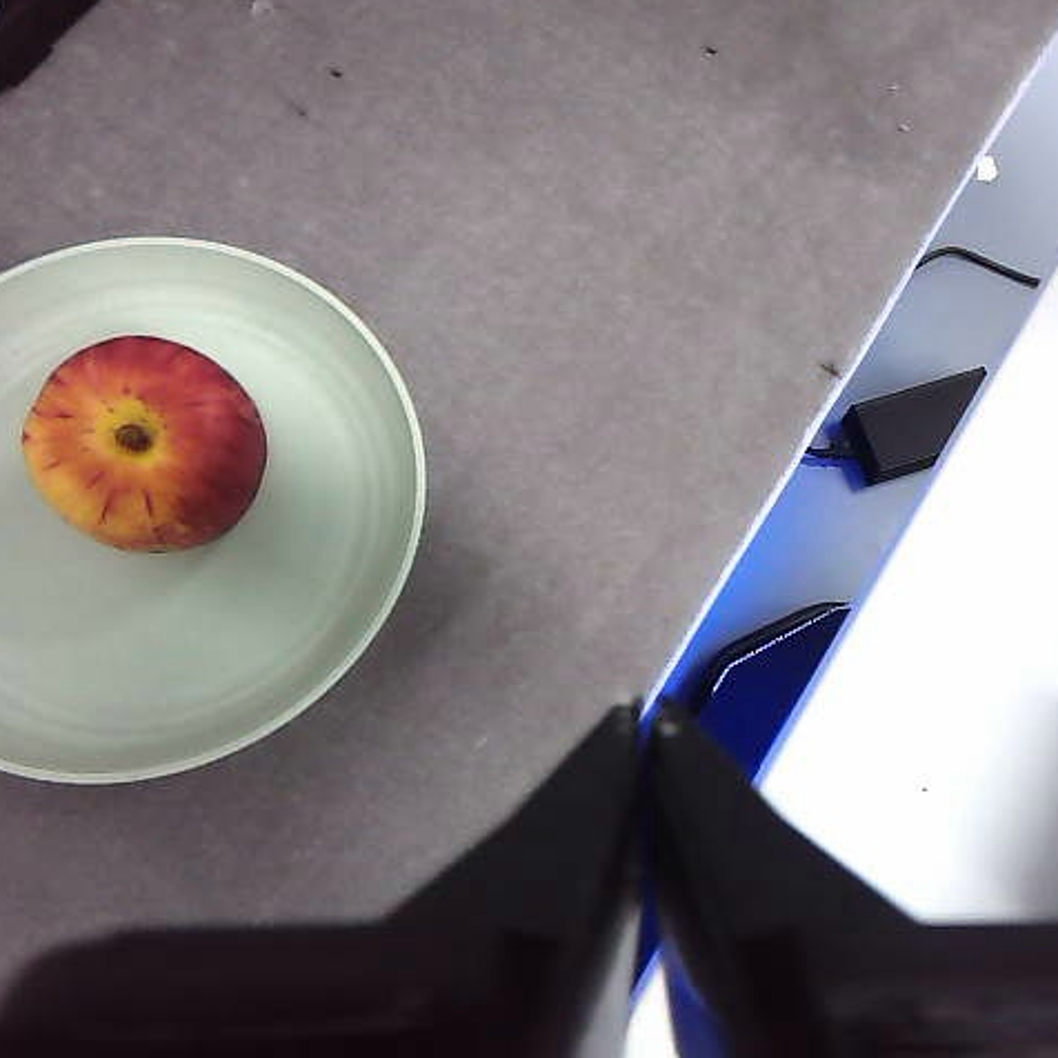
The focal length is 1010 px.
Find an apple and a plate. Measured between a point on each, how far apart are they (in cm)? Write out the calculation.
Apple: at (143, 436), depth ≈ 33.1 cm
Plate: at (83, 663), depth ≈ 35.8 cm
Gap in the image plane ≈ 8.5 cm
Depth gap = 35.8 - 33.1 = 2.7 cm
Straight-line distance = √(gap in the image plane² + depth gap²) = √(8.5² + 2.7²) = 8.9 cm
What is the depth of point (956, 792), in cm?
37.3
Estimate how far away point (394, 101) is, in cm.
43.3
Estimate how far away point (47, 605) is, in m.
0.362
